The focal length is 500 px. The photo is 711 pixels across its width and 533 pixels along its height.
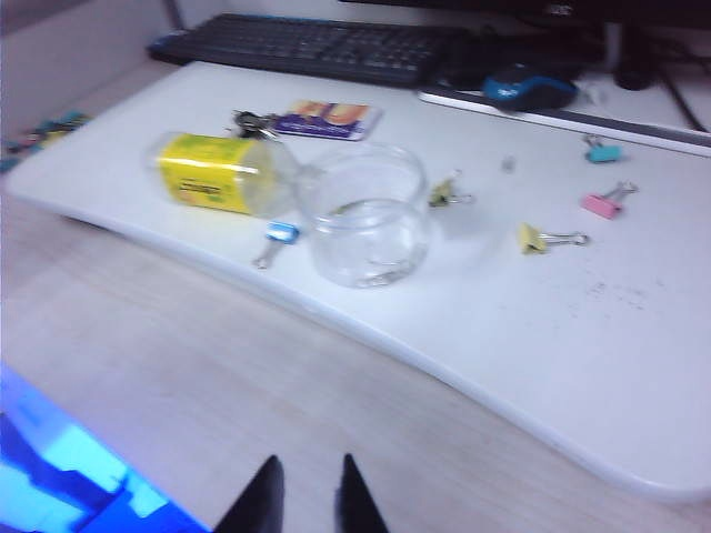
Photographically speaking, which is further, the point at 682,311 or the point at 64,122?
the point at 64,122

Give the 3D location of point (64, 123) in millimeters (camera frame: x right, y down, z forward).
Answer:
(-449, -214, 768)

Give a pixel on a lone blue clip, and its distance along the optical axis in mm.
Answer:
[280, 233], 432 mm

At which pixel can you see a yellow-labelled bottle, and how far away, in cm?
(212, 171), 43.7 cm

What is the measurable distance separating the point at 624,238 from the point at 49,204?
0.55m

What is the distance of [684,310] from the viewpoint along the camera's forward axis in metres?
0.33

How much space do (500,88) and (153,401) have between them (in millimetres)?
427

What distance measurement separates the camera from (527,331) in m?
0.33

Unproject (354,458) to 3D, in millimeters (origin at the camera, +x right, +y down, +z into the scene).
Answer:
(-5, 133, 348)

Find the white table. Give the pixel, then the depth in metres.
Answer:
(622, 368), 0.305 metres

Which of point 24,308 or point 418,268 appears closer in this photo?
point 418,268

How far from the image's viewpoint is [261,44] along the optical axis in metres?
0.71

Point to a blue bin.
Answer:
(67, 468)

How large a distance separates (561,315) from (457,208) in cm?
13.6

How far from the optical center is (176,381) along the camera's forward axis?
0.41 metres

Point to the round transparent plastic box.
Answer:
(367, 217)

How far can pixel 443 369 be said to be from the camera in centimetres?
32.3

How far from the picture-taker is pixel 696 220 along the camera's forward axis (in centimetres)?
38.3

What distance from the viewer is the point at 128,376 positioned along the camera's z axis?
1.397 feet

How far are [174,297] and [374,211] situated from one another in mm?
210

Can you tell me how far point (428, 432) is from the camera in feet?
1.16

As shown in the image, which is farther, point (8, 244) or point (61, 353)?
point (8, 244)
